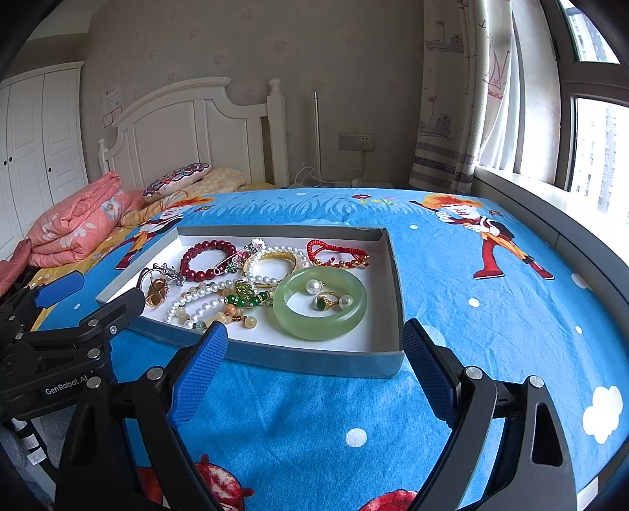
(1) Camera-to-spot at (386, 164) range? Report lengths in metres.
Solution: 1.125
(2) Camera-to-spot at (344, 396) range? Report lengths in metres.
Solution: 0.139
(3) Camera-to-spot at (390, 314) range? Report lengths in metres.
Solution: 0.187
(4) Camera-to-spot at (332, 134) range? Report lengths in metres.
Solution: 1.083
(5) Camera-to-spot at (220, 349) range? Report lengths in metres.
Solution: 0.101
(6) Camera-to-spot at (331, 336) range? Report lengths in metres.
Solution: 0.174
